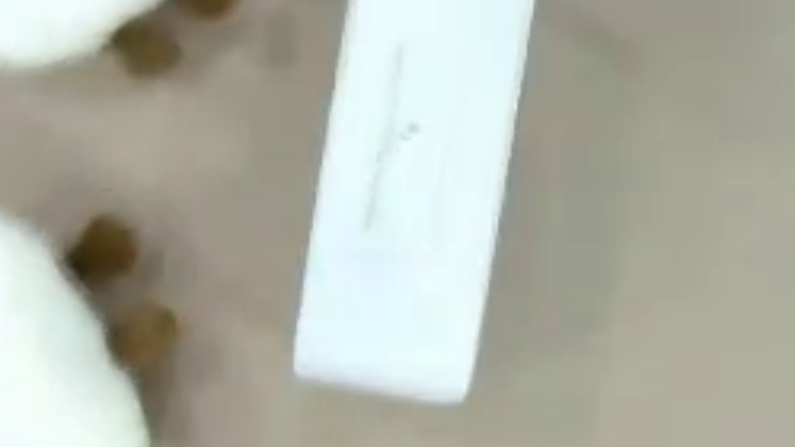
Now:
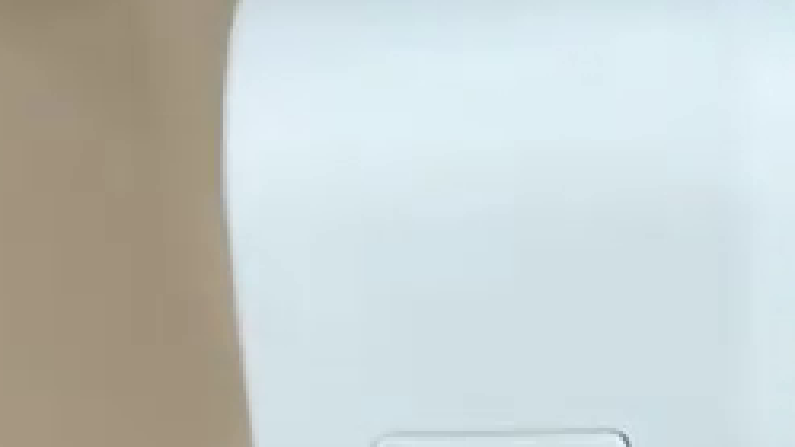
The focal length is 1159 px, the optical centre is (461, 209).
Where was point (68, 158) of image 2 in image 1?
hidden
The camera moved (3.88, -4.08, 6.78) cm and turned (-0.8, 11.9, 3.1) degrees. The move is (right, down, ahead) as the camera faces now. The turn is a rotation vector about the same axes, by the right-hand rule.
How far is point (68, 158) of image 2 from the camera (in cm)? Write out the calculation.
Same point in image 1: hidden, so can't triangulate
Depth ≈ 30.4 cm
